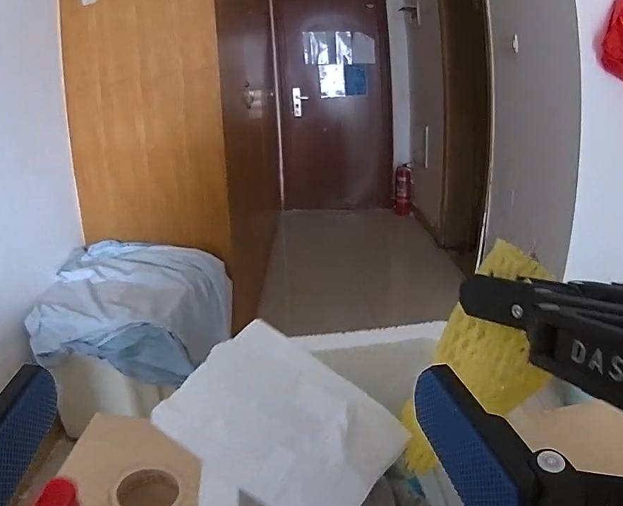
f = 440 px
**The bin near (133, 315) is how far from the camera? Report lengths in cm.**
109.5

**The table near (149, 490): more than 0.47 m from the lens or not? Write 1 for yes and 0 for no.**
0

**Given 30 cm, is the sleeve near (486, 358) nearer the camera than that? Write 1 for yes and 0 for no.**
1

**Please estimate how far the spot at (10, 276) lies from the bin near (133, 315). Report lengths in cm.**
40.2

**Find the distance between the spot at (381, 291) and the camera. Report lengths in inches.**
94.2

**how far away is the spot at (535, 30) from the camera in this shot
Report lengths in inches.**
56.7

